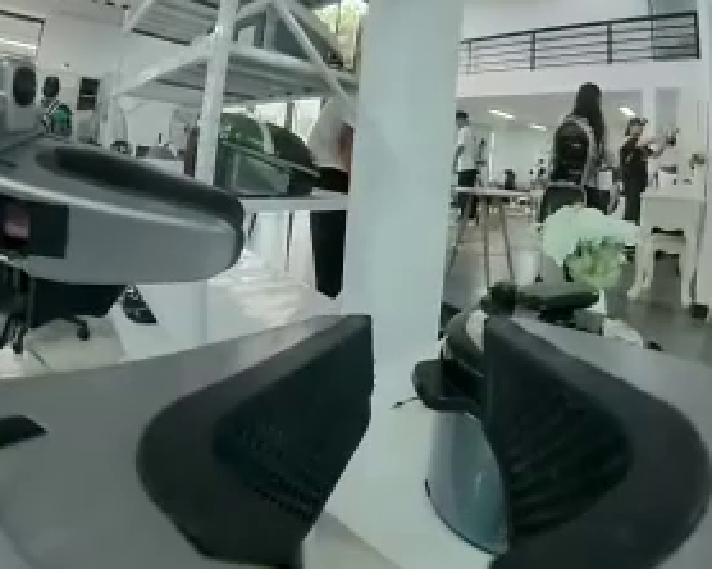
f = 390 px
Determine whether the spot at pixel (131, 239) or the spot at pixel (623, 298) is closer to the camera.
The spot at pixel (131, 239), it seems.
What is the depth value of the spot at pixel (505, 11) in cm? Roughly is fine.
573 centimeters.
Tell me how far into the scene the spot at pixel (259, 47) sits, measured from the camera. Report lengths in cm. Roughly is fine.
Roughly 106 centimeters from the viewpoint.
